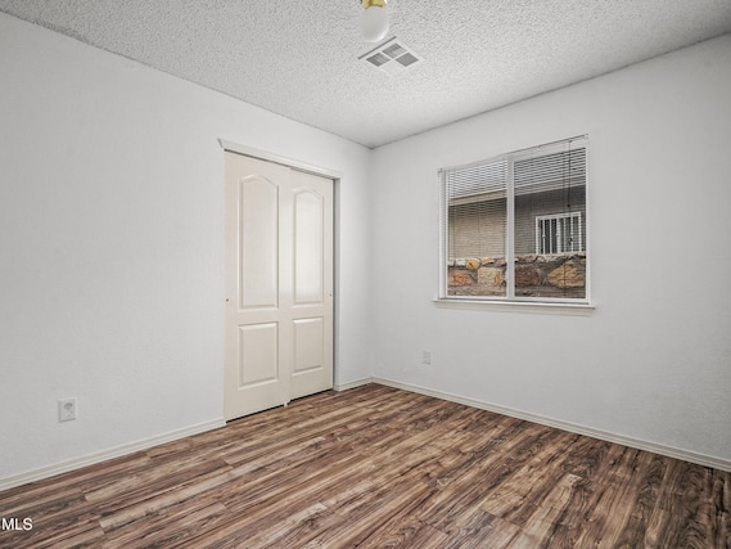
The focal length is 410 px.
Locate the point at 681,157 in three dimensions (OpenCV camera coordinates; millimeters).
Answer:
(2004, -742, 2637)

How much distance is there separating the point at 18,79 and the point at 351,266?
293cm

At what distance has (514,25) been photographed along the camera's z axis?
238cm

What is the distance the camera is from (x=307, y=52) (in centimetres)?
264

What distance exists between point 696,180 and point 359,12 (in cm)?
229

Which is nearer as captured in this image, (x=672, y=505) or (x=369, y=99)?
(x=672, y=505)

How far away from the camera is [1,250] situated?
2149mm

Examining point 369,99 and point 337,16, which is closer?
point 337,16

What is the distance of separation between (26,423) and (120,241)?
1158 millimetres

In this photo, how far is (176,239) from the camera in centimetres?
288

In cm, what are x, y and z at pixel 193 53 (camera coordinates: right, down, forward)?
(-112, -144, 262)

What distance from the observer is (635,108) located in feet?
9.25

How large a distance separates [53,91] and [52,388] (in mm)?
1746

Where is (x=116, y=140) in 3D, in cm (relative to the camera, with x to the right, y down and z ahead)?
(-162, -87, 259)

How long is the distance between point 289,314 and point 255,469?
156cm

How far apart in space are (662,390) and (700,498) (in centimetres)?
70

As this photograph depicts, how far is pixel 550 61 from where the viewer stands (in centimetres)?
276

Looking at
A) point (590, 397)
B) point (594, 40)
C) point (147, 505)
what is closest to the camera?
point (147, 505)

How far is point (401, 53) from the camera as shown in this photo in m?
2.64

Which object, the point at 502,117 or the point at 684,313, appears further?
the point at 502,117

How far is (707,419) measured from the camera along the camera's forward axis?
2542mm

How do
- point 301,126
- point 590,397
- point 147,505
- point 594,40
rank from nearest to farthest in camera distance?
point 147,505 → point 594,40 → point 590,397 → point 301,126

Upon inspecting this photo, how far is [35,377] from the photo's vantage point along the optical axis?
2266 millimetres
